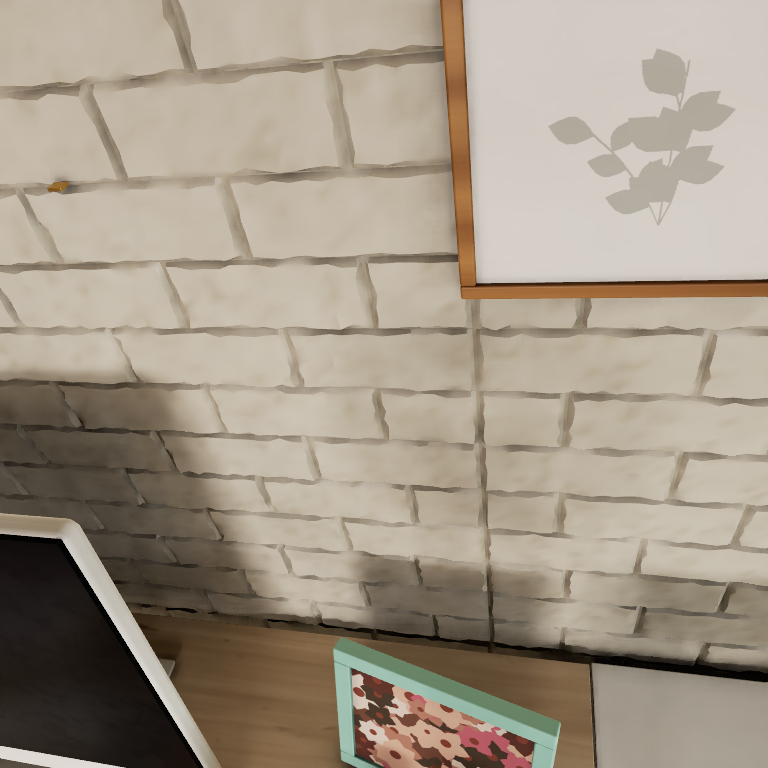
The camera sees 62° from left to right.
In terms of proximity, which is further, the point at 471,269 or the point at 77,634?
the point at 77,634

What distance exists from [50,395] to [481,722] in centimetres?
56.9

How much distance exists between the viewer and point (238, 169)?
1.514ft

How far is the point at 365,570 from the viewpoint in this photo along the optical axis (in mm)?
826

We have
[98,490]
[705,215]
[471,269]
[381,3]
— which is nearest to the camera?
[381,3]

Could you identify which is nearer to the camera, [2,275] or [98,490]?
[2,275]

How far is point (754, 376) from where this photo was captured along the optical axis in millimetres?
505

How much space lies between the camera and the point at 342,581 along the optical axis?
0.860 m

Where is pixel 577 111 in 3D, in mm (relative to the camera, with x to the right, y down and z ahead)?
(114, -160, 376)

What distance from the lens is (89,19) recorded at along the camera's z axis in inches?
15.90

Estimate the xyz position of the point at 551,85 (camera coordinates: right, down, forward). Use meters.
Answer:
(0.097, -0.172, 0.368)

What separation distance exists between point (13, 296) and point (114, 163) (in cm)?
20.2

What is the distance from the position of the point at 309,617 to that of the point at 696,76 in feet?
2.779

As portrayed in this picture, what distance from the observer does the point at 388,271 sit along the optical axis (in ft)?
1.629

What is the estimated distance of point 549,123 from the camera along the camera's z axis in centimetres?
38.3

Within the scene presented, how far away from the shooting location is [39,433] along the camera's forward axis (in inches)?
29.07

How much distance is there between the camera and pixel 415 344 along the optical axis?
0.546 meters

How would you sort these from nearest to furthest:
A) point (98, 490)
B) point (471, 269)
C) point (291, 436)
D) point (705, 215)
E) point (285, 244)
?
point (705, 215)
point (471, 269)
point (285, 244)
point (291, 436)
point (98, 490)

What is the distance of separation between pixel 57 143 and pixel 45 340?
222mm

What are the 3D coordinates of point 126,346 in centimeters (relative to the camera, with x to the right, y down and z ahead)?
(-24.7, -3.6, 61.3)

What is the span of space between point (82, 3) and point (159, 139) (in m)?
0.089

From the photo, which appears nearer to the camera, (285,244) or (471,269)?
(471,269)

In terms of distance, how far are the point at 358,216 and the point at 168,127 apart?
14.5 cm
